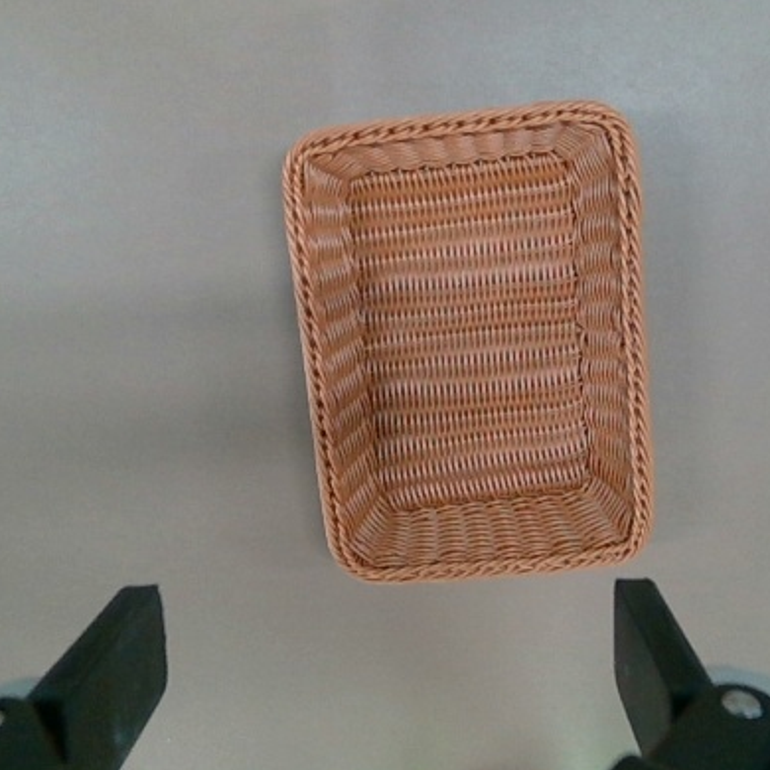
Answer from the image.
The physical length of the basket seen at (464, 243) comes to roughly 34 centimeters.
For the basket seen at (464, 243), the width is 24 centimeters.
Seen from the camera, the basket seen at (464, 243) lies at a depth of 59 centimeters.
